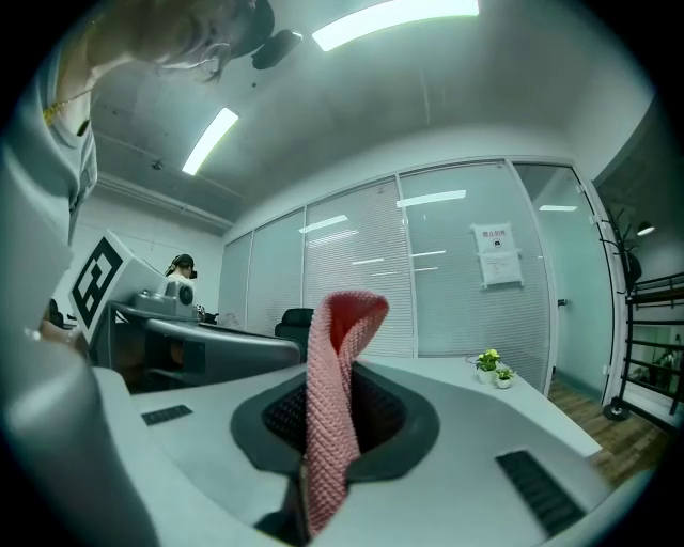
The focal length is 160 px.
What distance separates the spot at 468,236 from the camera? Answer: Estimated at 100cm.
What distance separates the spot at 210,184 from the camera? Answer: Estimated at 219cm.
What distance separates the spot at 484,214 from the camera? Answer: Estimated at 95cm.
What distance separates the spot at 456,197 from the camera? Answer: Estimated at 107cm.
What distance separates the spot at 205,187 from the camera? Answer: Estimated at 232cm.
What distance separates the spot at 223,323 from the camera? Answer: Estimated at 238cm.
